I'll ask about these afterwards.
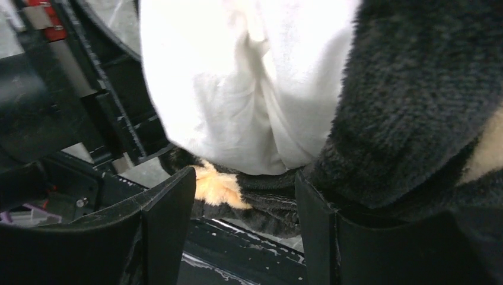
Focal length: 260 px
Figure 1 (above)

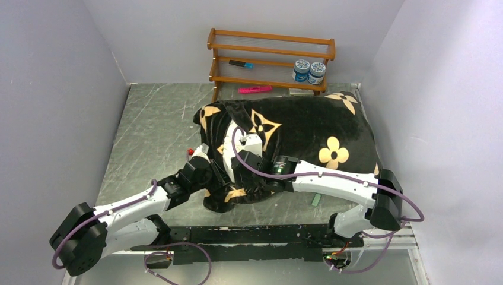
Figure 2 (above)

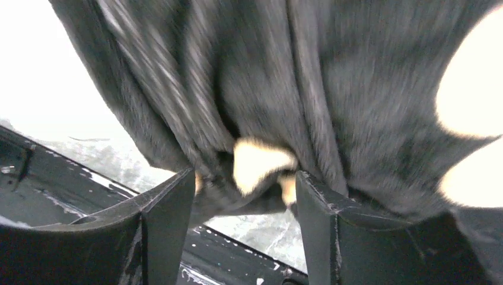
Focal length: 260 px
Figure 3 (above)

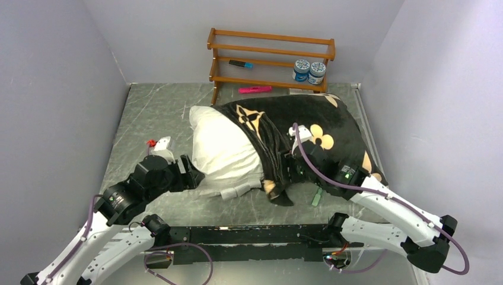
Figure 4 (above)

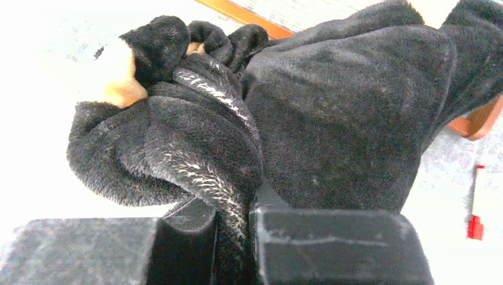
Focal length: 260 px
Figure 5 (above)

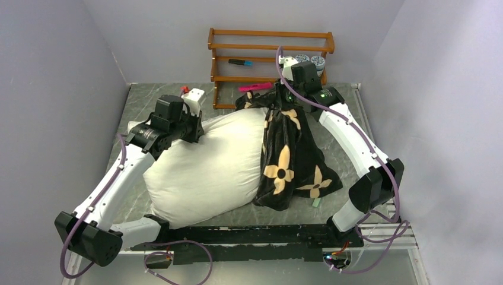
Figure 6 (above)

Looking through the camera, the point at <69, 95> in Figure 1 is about 5.0 inches away.
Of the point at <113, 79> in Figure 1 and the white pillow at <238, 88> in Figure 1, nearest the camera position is the white pillow at <238, 88> in Figure 1.
